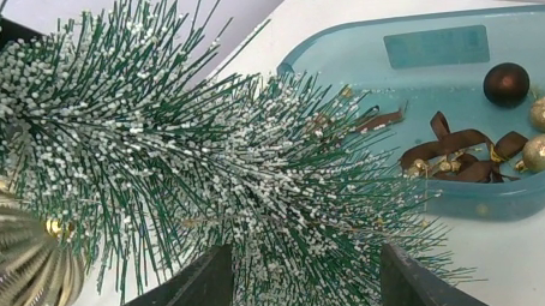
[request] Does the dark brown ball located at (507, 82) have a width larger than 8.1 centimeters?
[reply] no
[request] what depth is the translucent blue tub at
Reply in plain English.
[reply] The estimated depth of the translucent blue tub from the camera is 57.8 centimeters.
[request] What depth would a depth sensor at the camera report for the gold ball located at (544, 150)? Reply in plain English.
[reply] Along the camera's viewing axis, the gold ball located at (544, 150) is 43.6 centimeters out.
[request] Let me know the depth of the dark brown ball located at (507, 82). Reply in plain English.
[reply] The z-distance from the camera to the dark brown ball located at (507, 82) is 49.8 centimeters.
